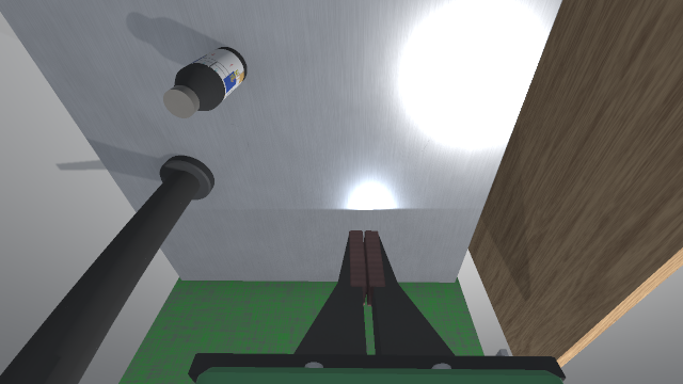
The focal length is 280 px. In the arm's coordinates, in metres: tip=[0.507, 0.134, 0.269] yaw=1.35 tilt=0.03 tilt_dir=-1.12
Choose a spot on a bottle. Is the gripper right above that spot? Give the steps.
Bottle: pixel (205, 82)
Going straight down, the gripper lands at: (356, 62)
Offset right in the image: about -0.164 m
Offset up in the image: about 0.003 m
Image right, in the arm's axes = (cos(yaw), sin(yaw)) = (cos(1.35), sin(1.35)) = (0.219, 0.976)
Image up, in the arm's axes = (-sin(yaw), cos(yaw)) = (-0.976, 0.219)
Move = offset right * image right + offset up * image up = -0.164 * (0.219, 0.976) + 0.003 * (-0.976, 0.219) = (-0.039, -0.159) m
Target = tip + move = (0.507, 0.134) + (-0.039, -0.159) = (0.468, -0.025) m
Length of the move = sqrt((-0.039)^2 + (-0.159)^2) = 0.164 m
Lined up (within 0.02 m)? 0.164 >= 0.02, so no
